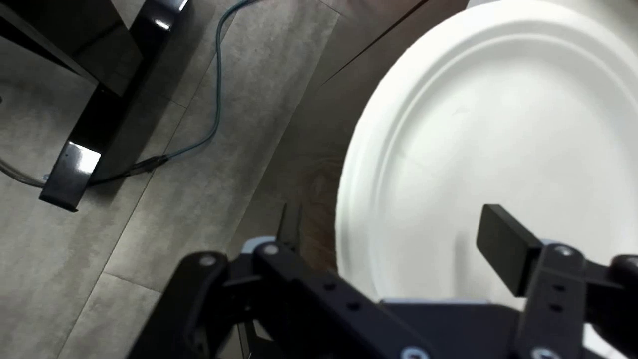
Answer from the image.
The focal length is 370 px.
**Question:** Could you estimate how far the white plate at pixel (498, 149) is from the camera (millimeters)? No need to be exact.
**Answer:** 191 mm

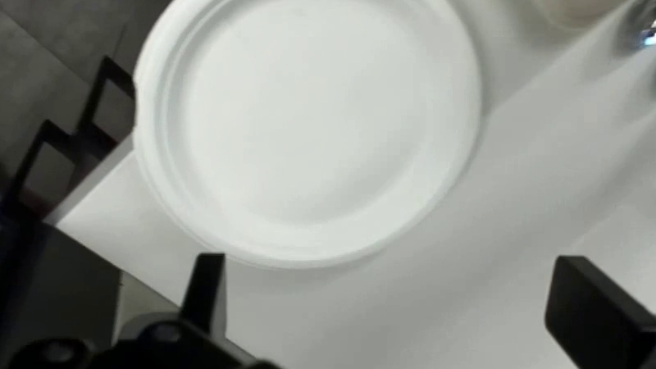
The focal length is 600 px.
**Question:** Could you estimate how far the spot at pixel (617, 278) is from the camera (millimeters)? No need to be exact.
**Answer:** 532 mm

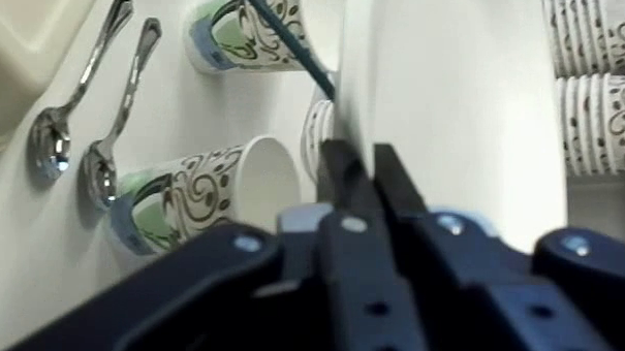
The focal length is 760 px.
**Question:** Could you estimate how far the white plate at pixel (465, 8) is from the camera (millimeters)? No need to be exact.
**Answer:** 254 mm

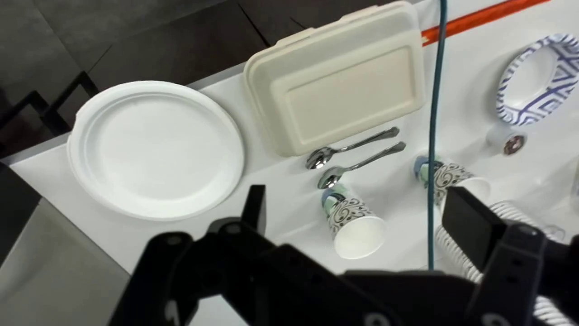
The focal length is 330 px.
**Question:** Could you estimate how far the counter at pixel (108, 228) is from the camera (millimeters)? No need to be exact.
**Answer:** 518 mm

